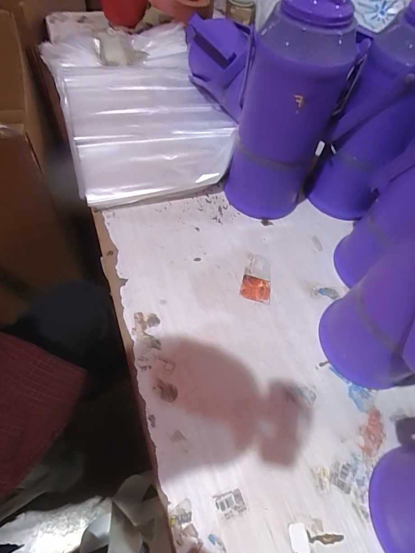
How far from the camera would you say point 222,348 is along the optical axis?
52.9 cm

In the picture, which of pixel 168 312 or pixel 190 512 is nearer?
pixel 190 512

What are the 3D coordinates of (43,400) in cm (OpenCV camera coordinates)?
(-25.3, 19.1, 50.9)

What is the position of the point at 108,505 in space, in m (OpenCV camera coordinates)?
(-0.276, 0.640, 0.922)

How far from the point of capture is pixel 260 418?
0.479 m

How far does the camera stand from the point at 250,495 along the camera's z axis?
1.406ft

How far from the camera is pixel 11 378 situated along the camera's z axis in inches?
18.82

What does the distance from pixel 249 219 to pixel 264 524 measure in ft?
1.663

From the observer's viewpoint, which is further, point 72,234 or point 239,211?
point 72,234

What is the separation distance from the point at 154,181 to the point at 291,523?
1.993 feet

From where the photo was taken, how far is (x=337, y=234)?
68.0 cm

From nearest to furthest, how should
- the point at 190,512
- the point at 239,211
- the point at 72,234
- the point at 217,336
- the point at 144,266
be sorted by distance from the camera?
the point at 190,512 < the point at 217,336 < the point at 144,266 < the point at 239,211 < the point at 72,234

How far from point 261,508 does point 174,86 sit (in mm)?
895

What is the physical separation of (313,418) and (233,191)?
447 millimetres

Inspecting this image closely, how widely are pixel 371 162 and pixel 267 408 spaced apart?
47.1cm

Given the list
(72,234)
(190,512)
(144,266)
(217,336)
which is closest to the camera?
(190,512)

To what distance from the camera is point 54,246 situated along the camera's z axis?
0.947 m

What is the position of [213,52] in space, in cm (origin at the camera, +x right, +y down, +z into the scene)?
(1.4, -51.3, 75.5)

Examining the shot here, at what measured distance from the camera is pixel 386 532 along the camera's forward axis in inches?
16.42

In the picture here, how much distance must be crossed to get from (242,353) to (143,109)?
1.989 ft

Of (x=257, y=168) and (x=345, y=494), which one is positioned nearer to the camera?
(x=345, y=494)

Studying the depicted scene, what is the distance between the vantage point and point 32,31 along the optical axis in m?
1.015

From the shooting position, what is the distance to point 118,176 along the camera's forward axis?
0.671 metres
